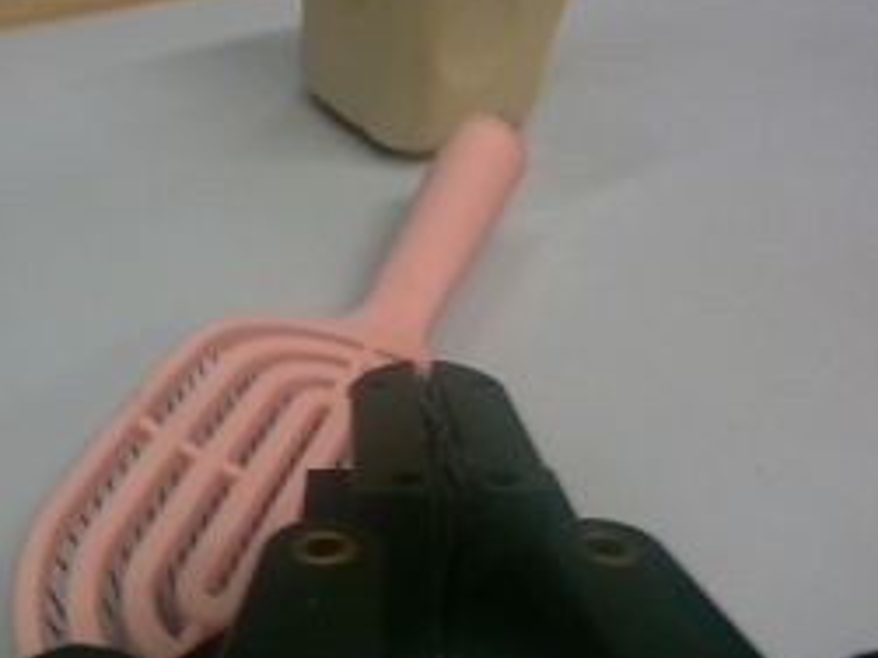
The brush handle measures 2.4 cm across.
